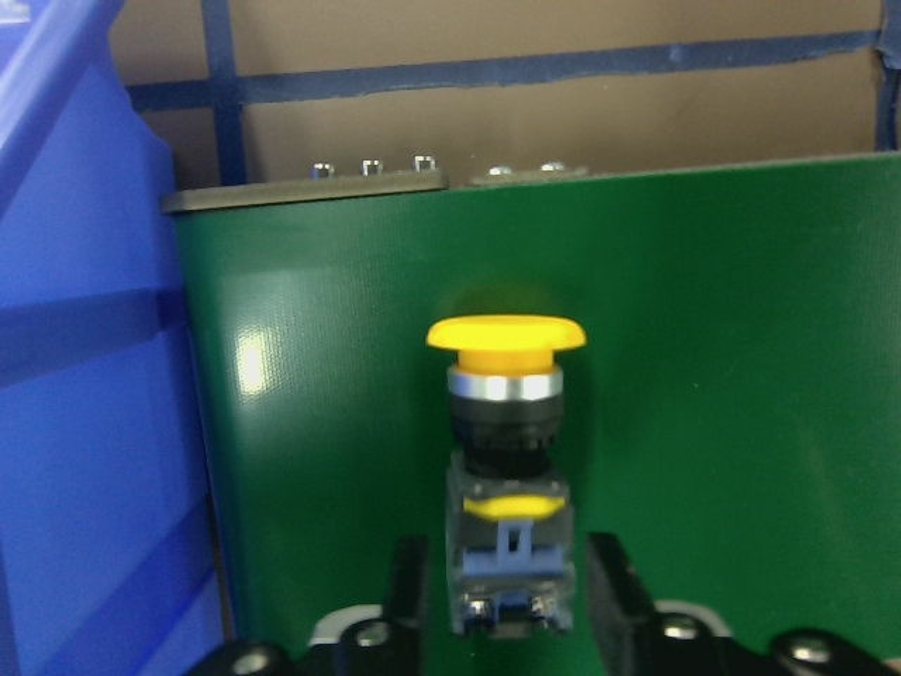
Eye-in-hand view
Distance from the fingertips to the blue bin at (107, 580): 4.0 inches.
